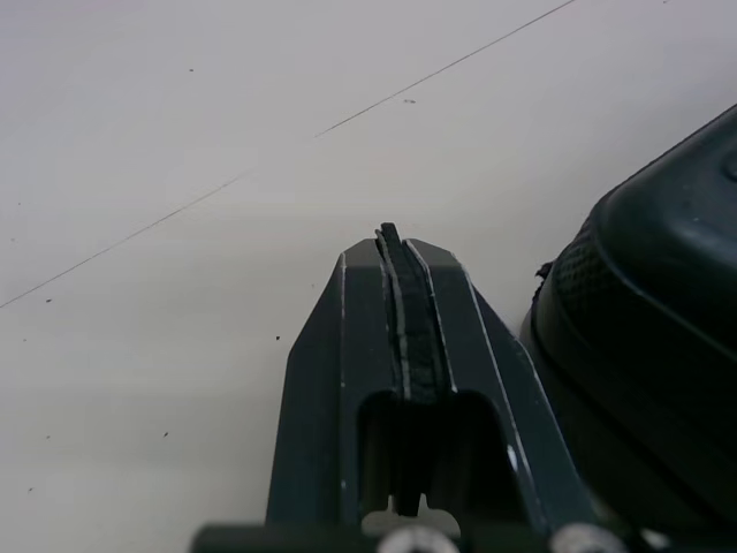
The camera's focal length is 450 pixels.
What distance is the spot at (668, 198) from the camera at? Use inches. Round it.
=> 3
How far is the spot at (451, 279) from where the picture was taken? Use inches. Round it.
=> 3
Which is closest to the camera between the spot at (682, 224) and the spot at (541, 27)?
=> spot at (682, 224)
